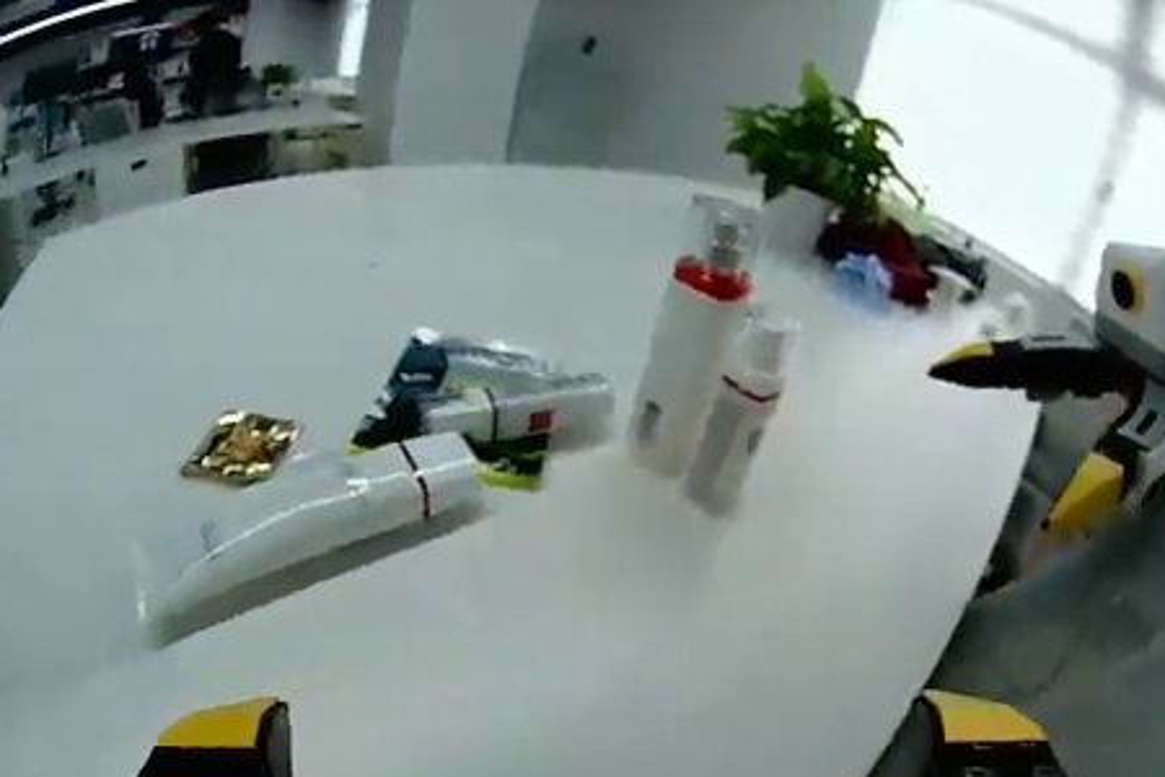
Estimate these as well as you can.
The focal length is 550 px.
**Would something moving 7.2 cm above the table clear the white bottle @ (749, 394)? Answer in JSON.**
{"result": false}

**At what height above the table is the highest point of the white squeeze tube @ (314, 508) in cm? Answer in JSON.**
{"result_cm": 2.9}

